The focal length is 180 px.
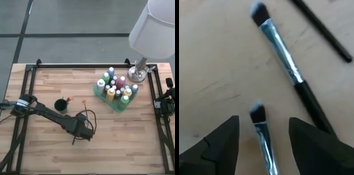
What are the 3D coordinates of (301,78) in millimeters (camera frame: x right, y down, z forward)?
(20, -5, 108)

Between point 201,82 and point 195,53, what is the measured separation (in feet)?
0.060

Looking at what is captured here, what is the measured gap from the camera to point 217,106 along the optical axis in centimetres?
10.8

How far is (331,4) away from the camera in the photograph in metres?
0.109

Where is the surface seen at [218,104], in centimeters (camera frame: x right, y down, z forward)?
(-3.0, 1.0, 10.8)

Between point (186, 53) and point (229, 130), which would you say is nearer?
point (229, 130)

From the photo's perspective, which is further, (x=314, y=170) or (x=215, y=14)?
(x=215, y=14)

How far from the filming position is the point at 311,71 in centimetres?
11.0

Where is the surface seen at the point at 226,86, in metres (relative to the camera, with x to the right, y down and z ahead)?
(-0.024, 0.000, 0.108)

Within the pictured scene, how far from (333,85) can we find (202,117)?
81mm

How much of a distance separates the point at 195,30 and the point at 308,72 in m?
0.072

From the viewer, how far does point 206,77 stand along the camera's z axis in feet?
0.353

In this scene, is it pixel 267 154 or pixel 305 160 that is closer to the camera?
pixel 305 160

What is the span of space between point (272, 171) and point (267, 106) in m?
0.040

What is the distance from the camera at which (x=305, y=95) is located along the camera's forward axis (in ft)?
0.355

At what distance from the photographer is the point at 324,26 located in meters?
0.109

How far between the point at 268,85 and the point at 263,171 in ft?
0.175

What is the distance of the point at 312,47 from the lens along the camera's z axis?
0.109 m

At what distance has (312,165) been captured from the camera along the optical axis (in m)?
0.077

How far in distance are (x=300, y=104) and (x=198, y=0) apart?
8.7cm

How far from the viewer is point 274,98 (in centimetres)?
10.9
